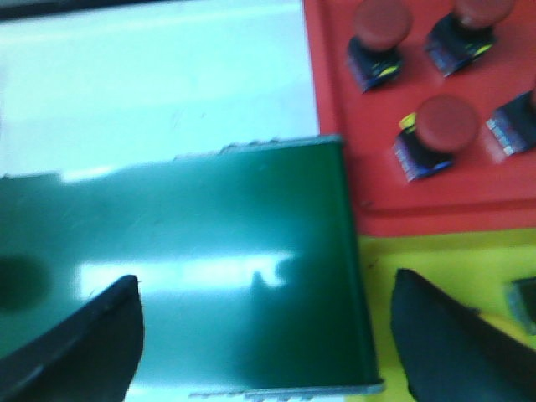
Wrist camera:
To bring the tool in line with the red button at (383,21), nudge it right.
Measured left/right from the fingertips, the red tray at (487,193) sits 16.2 centimeters to the right.
Measured along the approach axis, the fingertips are short of the red button at (383,21) by 19.3 centimeters.
The distance from the camera to the red tray comes out to 31.2 centimeters.
